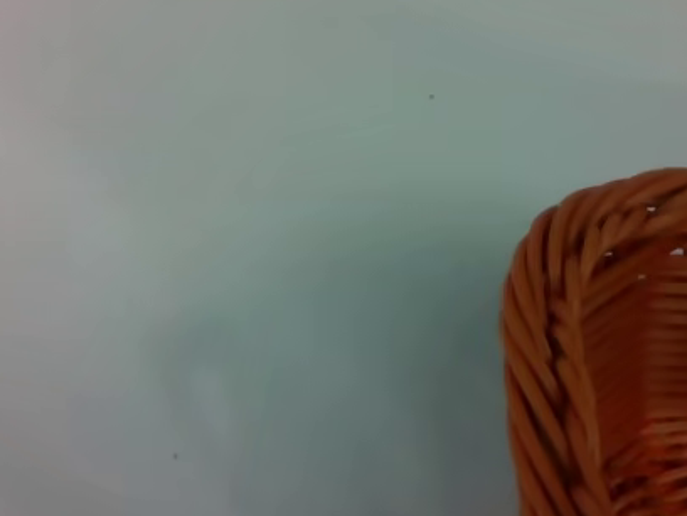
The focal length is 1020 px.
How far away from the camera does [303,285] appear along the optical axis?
0.323 m

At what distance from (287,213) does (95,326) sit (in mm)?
71

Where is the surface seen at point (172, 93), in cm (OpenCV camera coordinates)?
(-5.9, -5.7, 36.3)

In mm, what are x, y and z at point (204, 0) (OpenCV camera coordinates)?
(-51, -95, 388)

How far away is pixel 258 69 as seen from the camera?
37.1cm

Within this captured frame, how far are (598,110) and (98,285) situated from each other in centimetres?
18.4

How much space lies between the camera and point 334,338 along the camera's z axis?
31.3cm

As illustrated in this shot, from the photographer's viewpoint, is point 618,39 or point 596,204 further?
point 618,39

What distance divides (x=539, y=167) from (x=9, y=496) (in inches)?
7.76

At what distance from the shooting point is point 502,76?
0.374 metres

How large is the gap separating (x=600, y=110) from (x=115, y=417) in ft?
0.651

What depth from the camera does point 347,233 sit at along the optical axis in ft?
1.096

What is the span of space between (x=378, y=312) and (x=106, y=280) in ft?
0.277

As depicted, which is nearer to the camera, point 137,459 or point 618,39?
point 137,459

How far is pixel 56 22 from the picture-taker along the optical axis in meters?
0.377

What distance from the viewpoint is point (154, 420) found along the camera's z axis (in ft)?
0.971

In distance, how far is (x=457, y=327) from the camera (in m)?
0.316

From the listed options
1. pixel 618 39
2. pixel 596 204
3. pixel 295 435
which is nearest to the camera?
pixel 596 204

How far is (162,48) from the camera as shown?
0.374 metres

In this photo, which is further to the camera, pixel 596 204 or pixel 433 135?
pixel 433 135

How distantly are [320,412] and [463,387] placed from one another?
0.044 m

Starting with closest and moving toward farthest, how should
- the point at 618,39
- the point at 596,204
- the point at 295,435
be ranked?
1. the point at 596,204
2. the point at 295,435
3. the point at 618,39

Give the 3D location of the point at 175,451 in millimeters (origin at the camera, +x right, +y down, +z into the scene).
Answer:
(-47, 55, 291)
